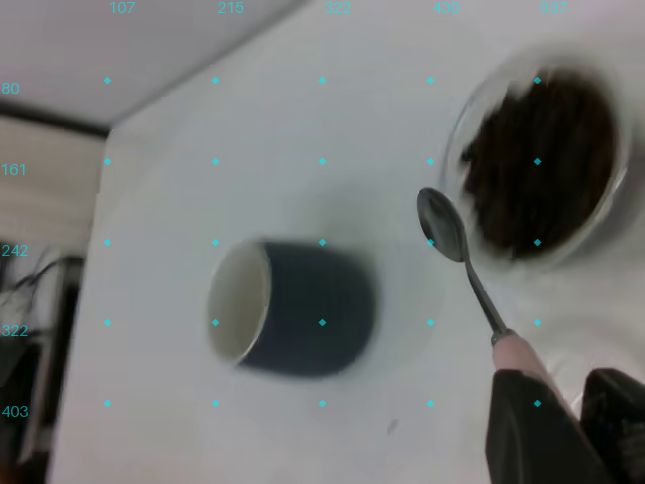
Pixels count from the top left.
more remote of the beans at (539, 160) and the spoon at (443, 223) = The beans.
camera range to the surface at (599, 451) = 0.118 m.
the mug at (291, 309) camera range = 0.366 m.
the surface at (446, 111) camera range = 0.389 m.
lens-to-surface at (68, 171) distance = 0.909 m.
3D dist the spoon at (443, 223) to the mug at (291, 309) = 0.179 m.
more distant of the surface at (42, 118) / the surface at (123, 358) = The surface at (42, 118).
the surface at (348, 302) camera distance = 0.394 m.
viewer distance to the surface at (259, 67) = 0.592 m.
